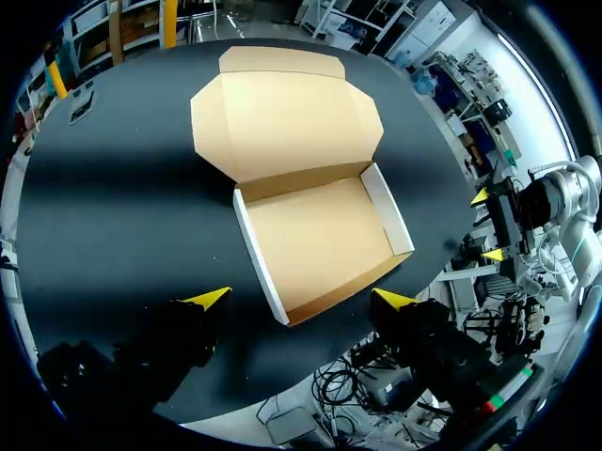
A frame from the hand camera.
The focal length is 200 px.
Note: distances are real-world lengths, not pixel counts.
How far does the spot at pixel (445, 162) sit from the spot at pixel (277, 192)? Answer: Straight line: 20.4 inches.
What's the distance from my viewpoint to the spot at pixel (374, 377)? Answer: 28.9 inches, roughly.
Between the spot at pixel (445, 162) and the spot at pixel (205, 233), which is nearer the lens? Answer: Looks like the spot at pixel (205, 233).
